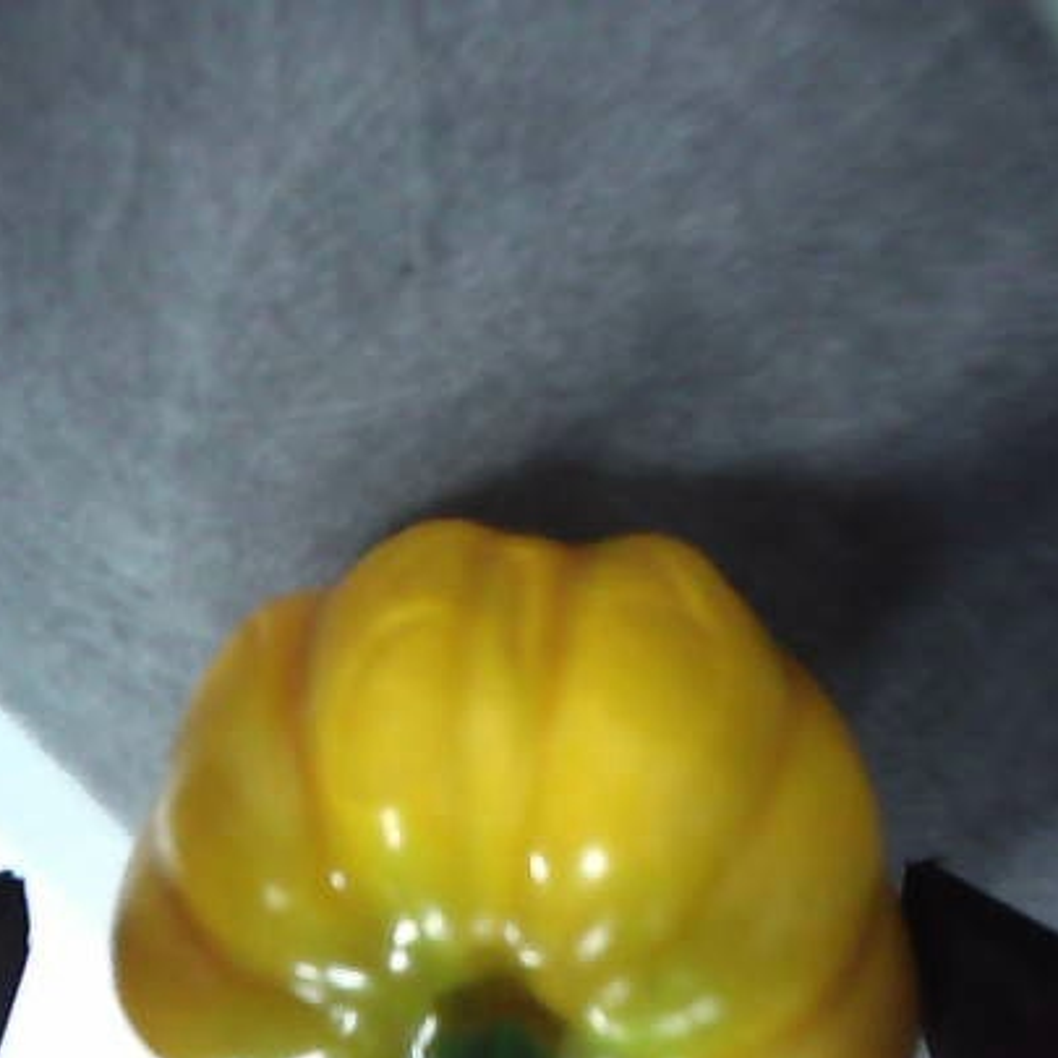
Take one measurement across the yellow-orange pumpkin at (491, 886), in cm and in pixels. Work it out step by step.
True size ≈ 7.2 cm
Opposite edges: (124, 886), (889, 886)
Apparent size = 889 - 124 = 765 px
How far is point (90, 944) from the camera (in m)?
0.182
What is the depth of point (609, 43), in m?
0.124
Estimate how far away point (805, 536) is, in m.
0.138
